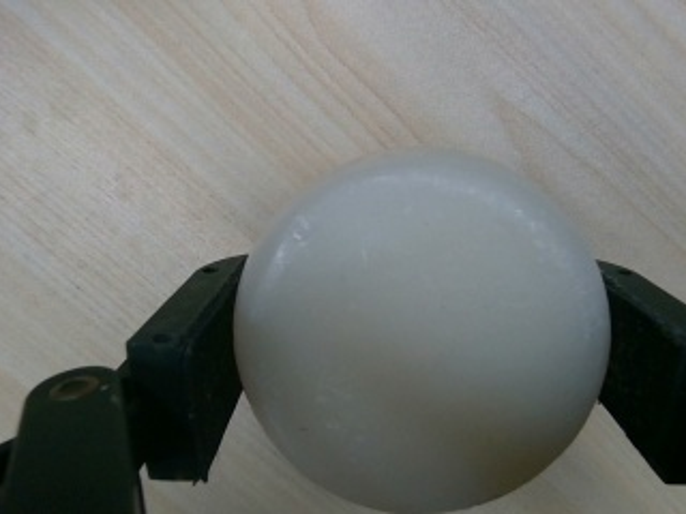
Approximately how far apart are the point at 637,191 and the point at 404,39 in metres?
0.076

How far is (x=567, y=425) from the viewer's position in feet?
0.248

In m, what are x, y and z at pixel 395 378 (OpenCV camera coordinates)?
(0.009, 0.020, 0.075)

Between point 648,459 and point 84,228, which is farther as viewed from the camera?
point 84,228

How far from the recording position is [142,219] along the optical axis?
132mm

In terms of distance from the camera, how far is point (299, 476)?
14.2 centimetres

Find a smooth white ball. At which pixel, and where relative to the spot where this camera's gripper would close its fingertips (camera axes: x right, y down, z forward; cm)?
(419, 330), offset (-0.3, 0.5, -3.9)

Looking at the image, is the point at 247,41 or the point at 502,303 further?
the point at 247,41

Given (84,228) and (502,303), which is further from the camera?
(84,228)

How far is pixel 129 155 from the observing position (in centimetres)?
12.9

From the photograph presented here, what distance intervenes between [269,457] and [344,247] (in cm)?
9.5

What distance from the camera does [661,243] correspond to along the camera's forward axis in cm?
12.6

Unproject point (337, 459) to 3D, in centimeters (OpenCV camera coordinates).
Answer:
(-0.1, 3.5, 8.0)

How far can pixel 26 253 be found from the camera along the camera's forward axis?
5.31 inches

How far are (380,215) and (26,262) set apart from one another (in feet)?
0.375

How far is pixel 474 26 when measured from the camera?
4.71 inches

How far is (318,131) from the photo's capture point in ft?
0.413

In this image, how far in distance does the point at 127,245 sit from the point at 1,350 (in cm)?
5.0
